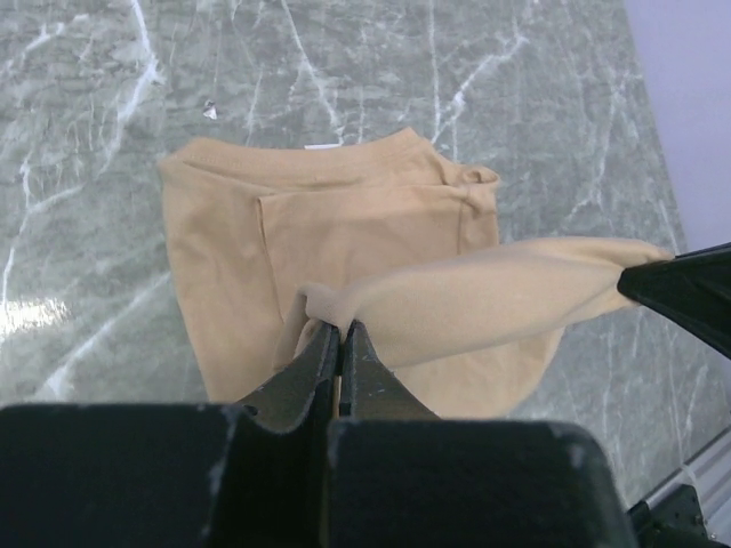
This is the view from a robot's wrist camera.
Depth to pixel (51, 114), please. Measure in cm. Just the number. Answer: 25
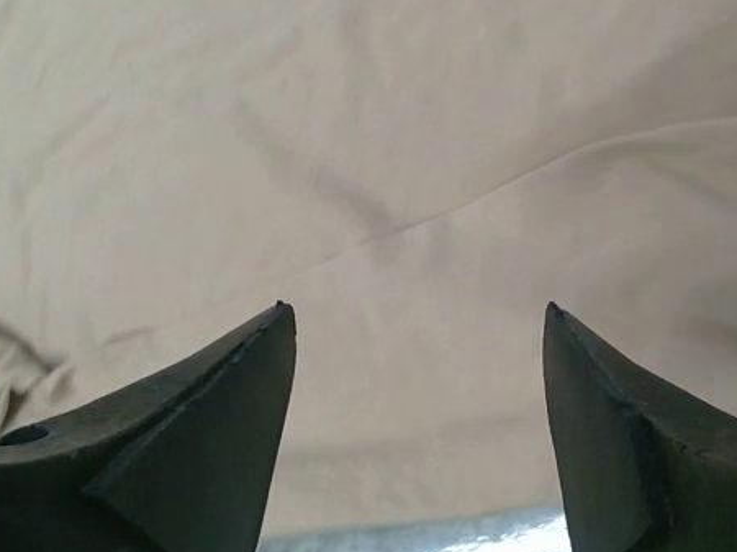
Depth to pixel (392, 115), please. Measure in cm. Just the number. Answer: 26
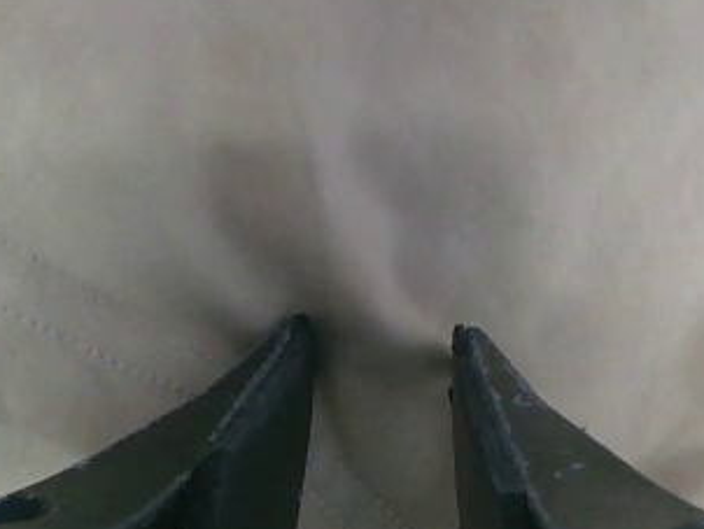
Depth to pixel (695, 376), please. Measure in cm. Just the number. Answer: 19
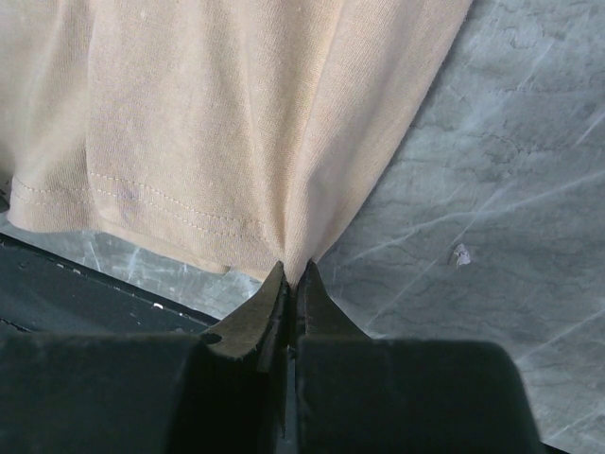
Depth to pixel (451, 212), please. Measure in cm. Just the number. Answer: 12
